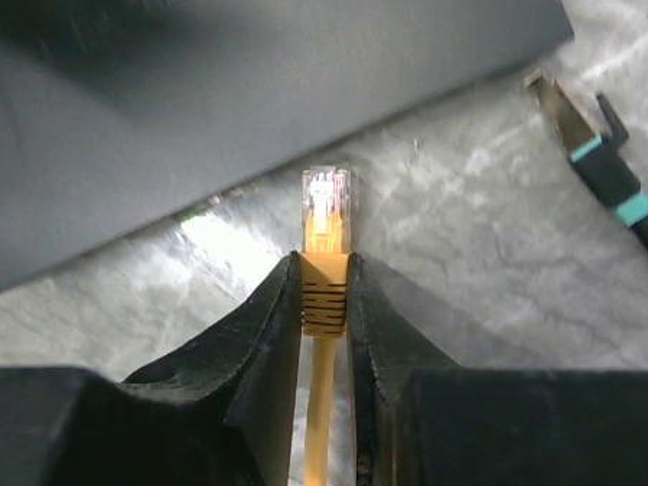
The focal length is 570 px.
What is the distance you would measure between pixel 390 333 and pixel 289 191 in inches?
2.92

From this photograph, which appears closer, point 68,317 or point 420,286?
point 420,286

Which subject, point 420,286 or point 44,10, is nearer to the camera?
point 44,10

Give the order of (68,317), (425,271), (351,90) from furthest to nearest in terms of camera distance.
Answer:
1. (68,317)
2. (425,271)
3. (351,90)

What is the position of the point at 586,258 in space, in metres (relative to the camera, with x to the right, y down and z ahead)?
(0.068, 0.004, 0.146)

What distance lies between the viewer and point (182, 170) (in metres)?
0.14

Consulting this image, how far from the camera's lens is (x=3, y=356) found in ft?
0.61

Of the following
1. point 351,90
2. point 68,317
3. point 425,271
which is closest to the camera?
point 351,90

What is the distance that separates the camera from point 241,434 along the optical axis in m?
0.07

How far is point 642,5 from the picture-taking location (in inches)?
5.24

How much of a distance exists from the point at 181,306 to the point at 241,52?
0.260ft

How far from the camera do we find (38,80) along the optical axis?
0.14 metres

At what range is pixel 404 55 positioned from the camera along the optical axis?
12.1 cm

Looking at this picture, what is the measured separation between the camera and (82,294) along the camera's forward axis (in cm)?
17.6

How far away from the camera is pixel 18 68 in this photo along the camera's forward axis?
13.6 centimetres

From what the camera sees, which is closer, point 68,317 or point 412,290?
point 412,290

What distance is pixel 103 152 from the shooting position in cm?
13.8

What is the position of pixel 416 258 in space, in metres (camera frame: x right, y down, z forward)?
(0.025, 0.004, 0.155)

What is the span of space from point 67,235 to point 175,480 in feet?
0.35

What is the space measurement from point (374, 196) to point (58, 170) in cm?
8.0

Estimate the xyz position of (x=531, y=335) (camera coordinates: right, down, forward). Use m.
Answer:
(0.056, 0.025, 0.152)

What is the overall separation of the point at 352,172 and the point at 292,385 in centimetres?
6.2
